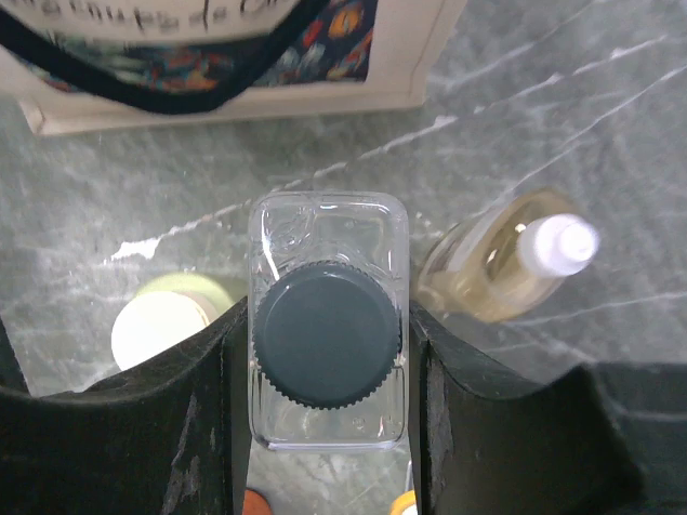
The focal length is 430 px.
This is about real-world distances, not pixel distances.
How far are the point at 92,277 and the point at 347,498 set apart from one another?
0.29 meters

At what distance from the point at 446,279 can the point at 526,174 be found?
0.18 meters

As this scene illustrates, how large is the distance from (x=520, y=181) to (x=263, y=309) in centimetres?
35.4

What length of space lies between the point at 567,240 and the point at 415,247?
191 mm

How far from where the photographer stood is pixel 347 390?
10.1 cm

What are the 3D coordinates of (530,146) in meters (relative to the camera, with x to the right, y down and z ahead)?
(0.177, -0.105, 0.397)

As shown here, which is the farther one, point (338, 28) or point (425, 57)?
point (425, 57)

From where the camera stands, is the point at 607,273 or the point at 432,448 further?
the point at 607,273

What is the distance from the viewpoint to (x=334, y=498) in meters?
0.36

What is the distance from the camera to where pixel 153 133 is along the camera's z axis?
375mm

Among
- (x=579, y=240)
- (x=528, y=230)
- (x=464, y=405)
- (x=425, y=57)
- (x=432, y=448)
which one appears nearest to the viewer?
(x=464, y=405)

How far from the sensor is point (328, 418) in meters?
0.12

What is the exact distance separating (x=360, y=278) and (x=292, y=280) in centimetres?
1.6

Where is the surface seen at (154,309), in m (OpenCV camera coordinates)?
(-0.094, 0.026, 0.213)

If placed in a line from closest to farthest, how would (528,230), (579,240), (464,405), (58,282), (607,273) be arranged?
(464,405)
(579,240)
(528,230)
(58,282)
(607,273)

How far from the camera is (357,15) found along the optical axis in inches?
10.05

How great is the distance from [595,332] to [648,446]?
1.364ft

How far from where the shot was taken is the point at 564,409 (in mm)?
44

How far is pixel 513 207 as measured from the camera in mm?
244

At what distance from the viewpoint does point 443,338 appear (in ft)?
0.34

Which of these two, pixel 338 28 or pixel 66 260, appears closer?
pixel 338 28

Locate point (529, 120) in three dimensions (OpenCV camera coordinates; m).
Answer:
(0.177, -0.130, 0.398)

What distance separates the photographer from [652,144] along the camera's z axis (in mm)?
405
